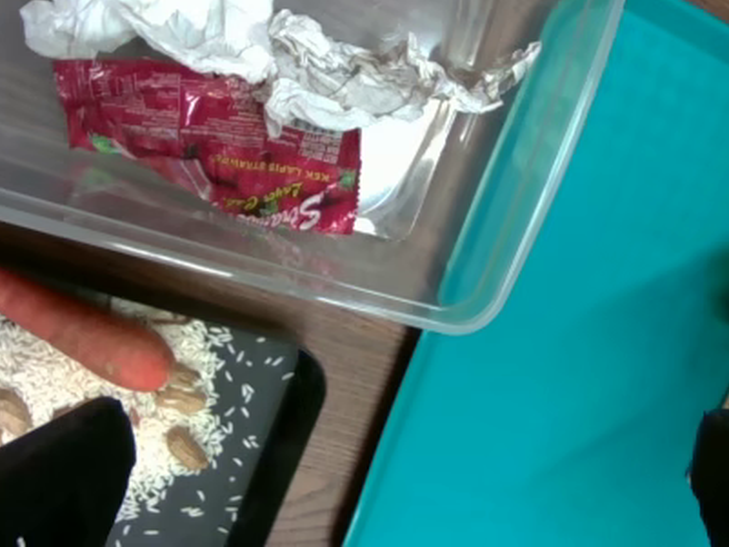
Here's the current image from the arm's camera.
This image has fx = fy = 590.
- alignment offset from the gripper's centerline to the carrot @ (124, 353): left 0.133 metres / down 0.101 metres
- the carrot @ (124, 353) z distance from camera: 0.270 metres
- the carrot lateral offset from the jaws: left 0.133 metres
